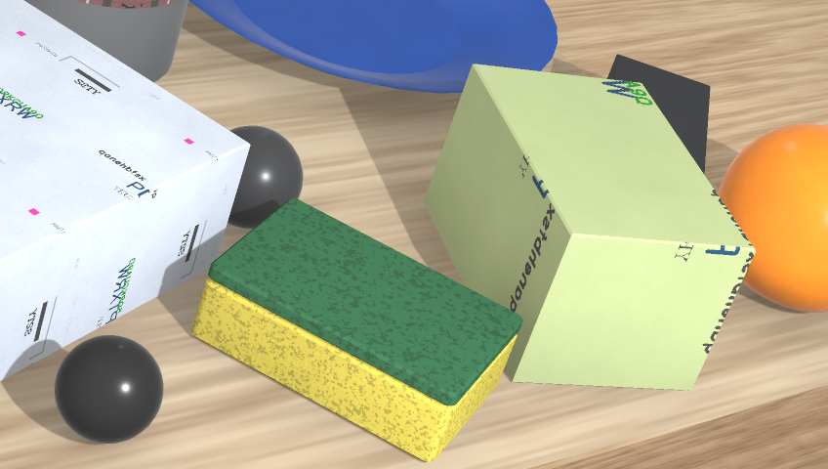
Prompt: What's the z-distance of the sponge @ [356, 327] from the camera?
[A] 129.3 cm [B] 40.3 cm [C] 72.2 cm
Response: [C] 72.2 cm

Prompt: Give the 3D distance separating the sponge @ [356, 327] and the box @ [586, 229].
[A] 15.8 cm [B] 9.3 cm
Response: [B] 9.3 cm

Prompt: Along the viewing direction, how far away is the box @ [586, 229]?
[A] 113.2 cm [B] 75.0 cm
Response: [B] 75.0 cm

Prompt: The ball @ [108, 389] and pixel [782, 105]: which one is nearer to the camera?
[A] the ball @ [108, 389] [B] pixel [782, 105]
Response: [A] the ball @ [108, 389]

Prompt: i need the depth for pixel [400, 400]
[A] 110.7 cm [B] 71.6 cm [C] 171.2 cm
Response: [B] 71.6 cm

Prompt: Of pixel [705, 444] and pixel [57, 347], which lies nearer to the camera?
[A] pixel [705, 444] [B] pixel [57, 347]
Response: [B] pixel [57, 347]

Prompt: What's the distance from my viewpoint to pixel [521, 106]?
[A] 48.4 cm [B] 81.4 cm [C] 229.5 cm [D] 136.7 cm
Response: [B] 81.4 cm

